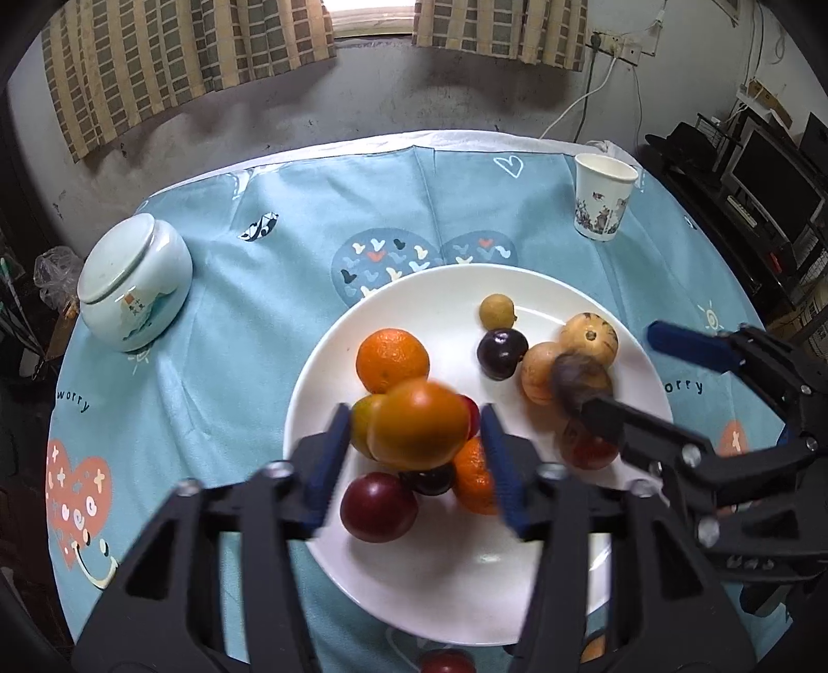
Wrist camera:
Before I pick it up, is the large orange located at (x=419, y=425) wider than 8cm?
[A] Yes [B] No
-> B
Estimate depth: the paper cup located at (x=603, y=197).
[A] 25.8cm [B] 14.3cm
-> A
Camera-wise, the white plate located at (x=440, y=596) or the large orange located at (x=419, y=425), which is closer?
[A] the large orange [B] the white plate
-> A
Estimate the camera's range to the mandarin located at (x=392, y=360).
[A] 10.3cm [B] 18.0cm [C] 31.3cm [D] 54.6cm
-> B
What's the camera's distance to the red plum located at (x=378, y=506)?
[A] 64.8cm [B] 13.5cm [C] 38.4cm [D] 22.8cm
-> B
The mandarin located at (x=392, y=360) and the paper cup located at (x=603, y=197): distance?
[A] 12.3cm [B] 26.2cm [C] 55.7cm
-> B
